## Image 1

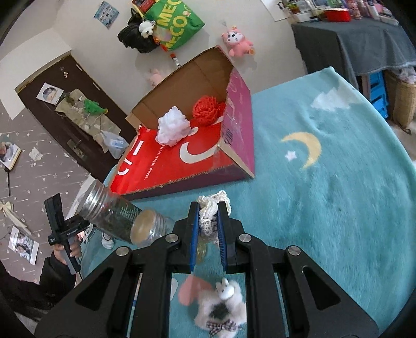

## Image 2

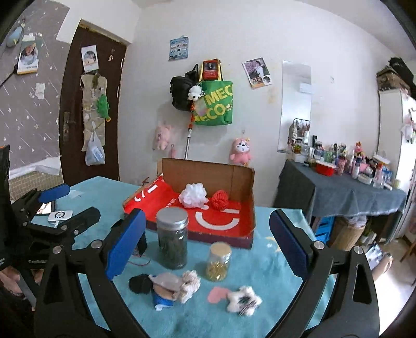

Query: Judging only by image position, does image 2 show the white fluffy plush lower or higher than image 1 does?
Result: lower
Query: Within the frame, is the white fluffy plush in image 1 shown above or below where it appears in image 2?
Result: above
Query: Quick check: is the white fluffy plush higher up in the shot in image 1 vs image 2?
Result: yes
